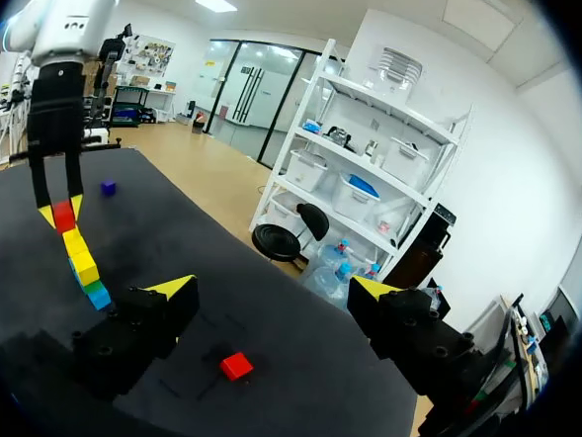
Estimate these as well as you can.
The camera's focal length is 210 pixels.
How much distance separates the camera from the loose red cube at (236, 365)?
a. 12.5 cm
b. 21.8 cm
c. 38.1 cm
b.
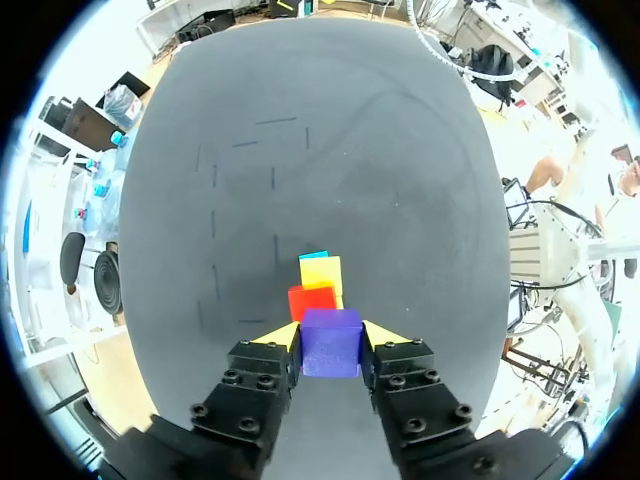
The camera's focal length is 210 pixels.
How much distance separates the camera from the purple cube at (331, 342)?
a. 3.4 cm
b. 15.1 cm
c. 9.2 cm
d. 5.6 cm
c.
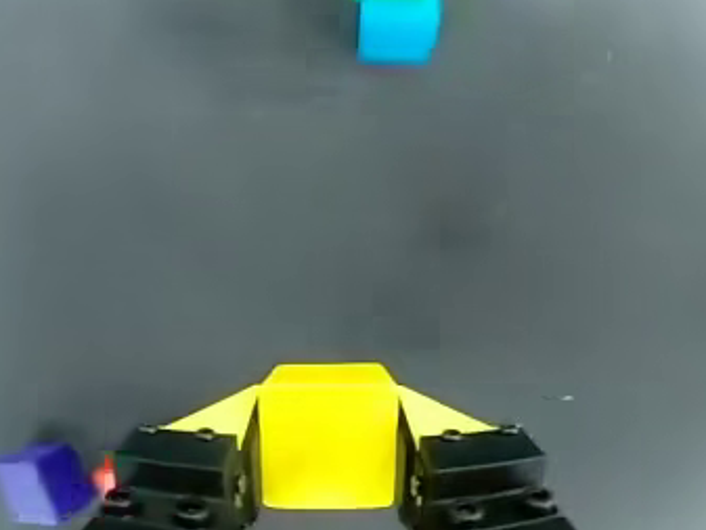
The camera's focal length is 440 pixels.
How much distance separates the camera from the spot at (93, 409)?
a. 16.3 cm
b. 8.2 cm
a.
